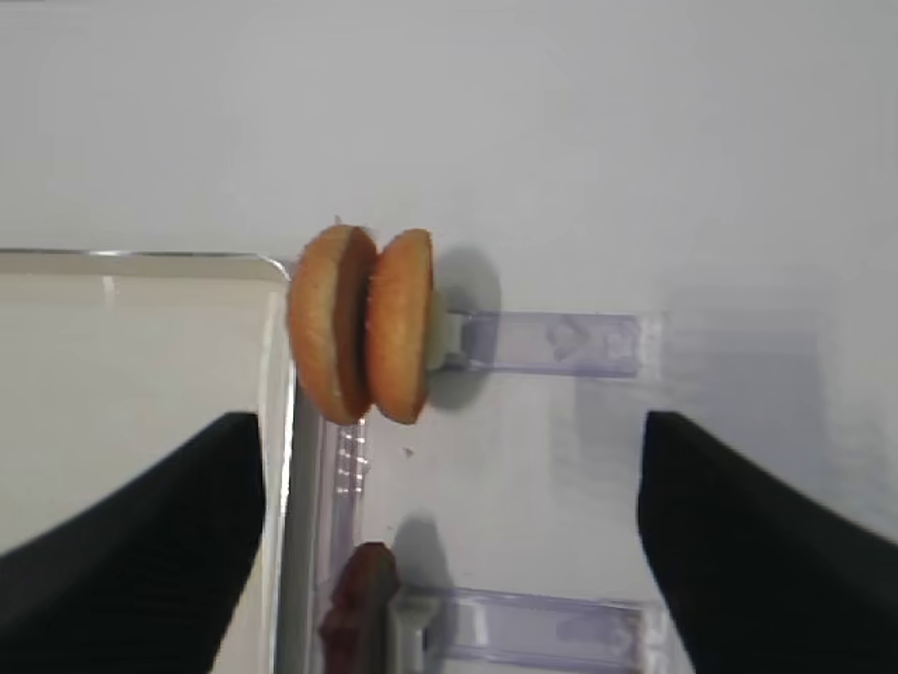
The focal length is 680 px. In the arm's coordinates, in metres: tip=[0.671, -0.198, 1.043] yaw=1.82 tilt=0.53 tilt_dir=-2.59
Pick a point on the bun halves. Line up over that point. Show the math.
Bun halves: at (357, 339)
Where the gripper would land: (527, 420)
Error right in the image ≈ -0.070 m
Error up in the image ≈ 0.036 m
Image right, in the arm's axes = (cos(yaw), sin(yaw)) = (cos(1.82), sin(1.82)) = (-0.247, 0.969)
Image up, in the arm's axes = (-sin(yaw), cos(yaw)) = (-0.969, -0.247)
Move = error right · image right + error up · image up = -0.070 · (-0.247, 0.969) + 0.036 · (-0.969, -0.247) = (-0.018, -0.077) m
New position = tip + move = (0.671, -0.198) + (-0.018, -0.077) = (0.653, -0.275) m
Length of the move = √((-0.018)² + (-0.077)²) = 0.079 m
Lined up before moving (within 0.02 m)? 0.079 ≥ 0.02, so no
